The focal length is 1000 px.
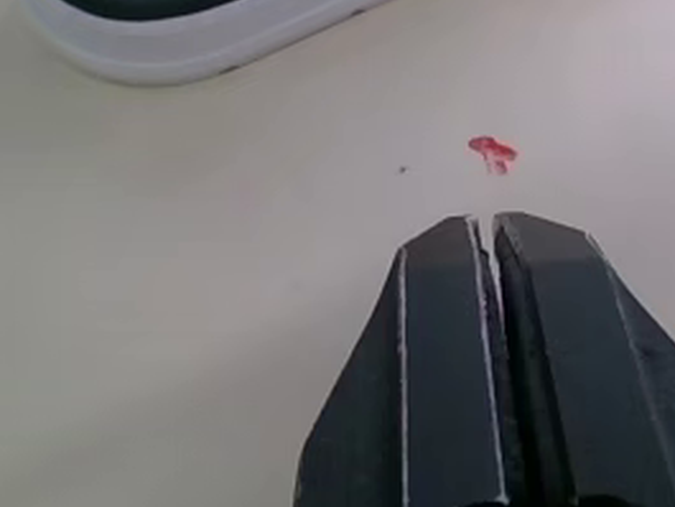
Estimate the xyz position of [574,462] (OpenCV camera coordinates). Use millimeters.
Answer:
(15, 13, 62)

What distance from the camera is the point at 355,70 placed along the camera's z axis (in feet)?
0.84

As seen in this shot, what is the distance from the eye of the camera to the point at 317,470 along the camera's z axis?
0.223 feet

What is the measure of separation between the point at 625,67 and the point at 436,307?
20.2 cm

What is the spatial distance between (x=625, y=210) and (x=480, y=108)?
45mm

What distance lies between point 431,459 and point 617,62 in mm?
218

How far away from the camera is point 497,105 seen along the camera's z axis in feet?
0.82

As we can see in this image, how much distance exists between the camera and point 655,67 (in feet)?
0.85

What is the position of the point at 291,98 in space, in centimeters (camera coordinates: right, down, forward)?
(-1.1, -3.9, 25.0)

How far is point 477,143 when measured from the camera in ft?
0.80

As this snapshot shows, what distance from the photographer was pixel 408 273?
0.08 metres

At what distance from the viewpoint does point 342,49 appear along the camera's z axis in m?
0.26

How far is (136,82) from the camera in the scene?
24.6 cm

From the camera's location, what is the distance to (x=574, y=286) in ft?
0.25

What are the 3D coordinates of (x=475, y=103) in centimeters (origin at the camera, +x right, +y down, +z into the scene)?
(3.5, -3.8, 25.0)
